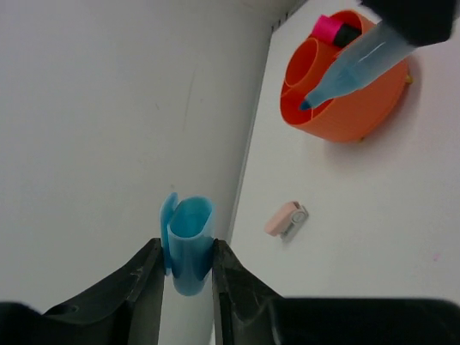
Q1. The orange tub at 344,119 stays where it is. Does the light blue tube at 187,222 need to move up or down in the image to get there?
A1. up

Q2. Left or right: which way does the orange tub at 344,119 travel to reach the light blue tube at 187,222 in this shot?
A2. left

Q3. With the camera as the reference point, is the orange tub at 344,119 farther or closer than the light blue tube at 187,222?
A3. farther

